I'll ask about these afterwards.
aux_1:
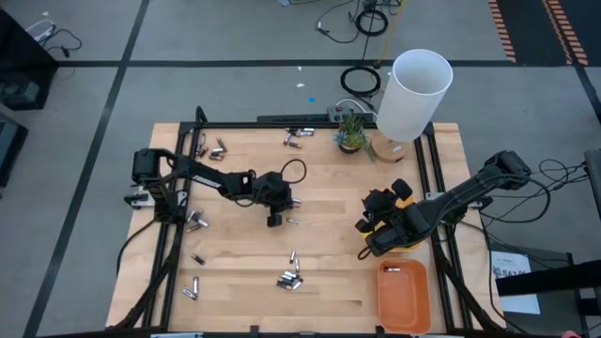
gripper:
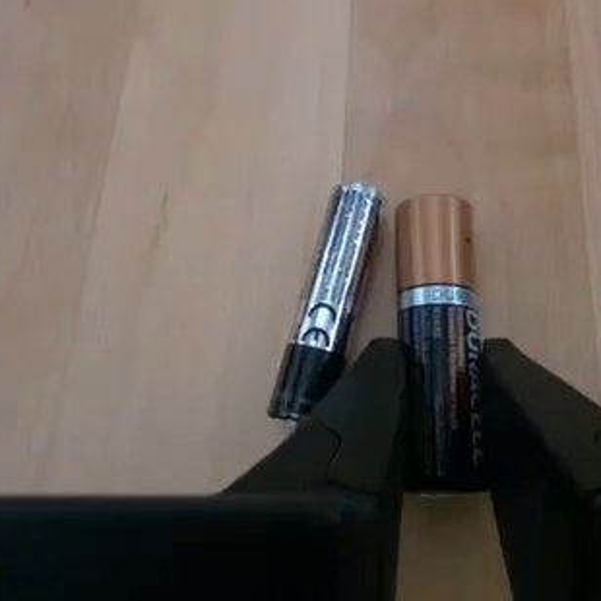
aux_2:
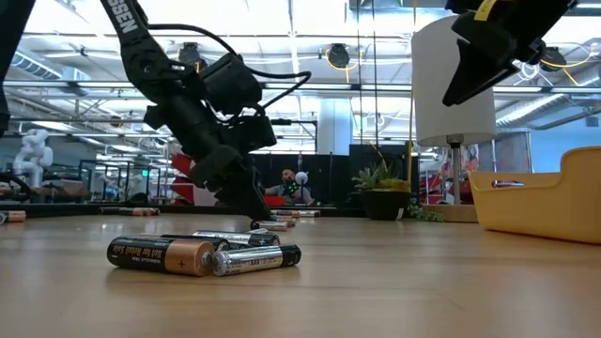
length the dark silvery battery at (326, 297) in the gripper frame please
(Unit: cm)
Approximately 3.9 cm
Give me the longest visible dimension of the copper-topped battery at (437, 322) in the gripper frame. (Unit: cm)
Approximately 4.5 cm
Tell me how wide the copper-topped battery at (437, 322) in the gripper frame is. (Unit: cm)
Approximately 1.2 cm
